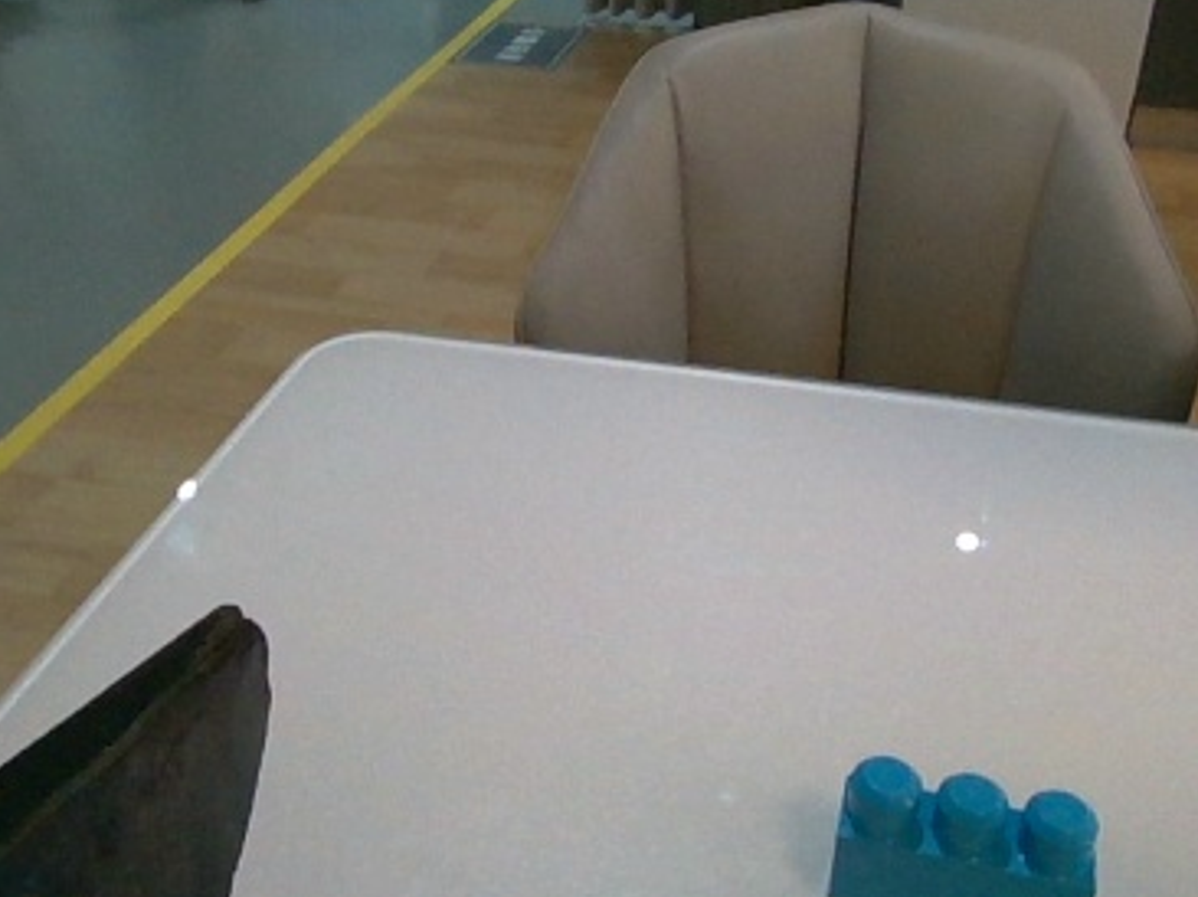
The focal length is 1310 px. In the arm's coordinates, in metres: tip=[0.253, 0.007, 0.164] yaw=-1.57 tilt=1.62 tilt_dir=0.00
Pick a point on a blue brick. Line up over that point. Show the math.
Blue brick: at (963, 849)
Going straight down, the gripper lands: below the picture
Gap right in the picture ≈ 0.104 m
Gap up in the picture ≈ 0.257 m
Picture right, in the arm's axes = (cos(yaw), sin(yaw)) = (cos(-1.57), sin(-1.57)) = (0.001, -1.000)
Picture up, in the arm's axes = (-sin(yaw), cos(yaw)) = (1.000, 0.001)
Move = gap right · picture right + gap up · picture up = 0.104 · (0.001, -1.000) + 0.257 · (1.000, 0.001) = (0.257, -0.104) m
Target = tip + move = (0.253, 0.007) + (0.257, -0.104) = (0.510, -0.097) m
Length of the move = √(0.257² + (-0.104)²) = 0.277 m
Lined up already (within 0.02 m)? 0.277 ≥ 0.02, so no
